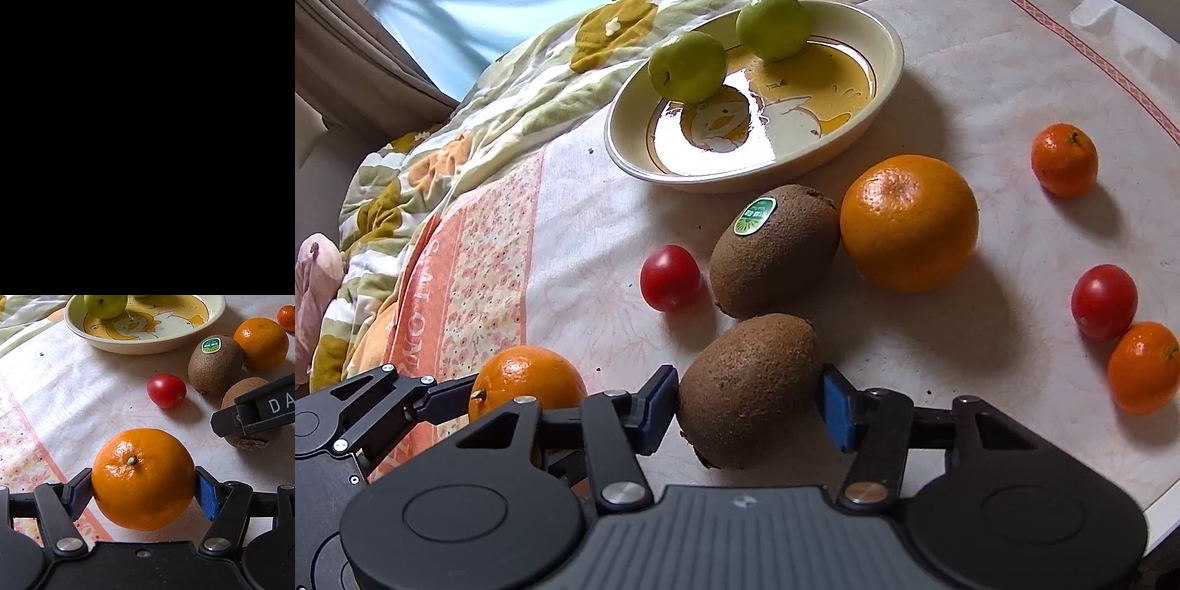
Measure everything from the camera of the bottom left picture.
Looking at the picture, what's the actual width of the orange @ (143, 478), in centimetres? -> 5.5
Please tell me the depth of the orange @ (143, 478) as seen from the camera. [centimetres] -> 11.7
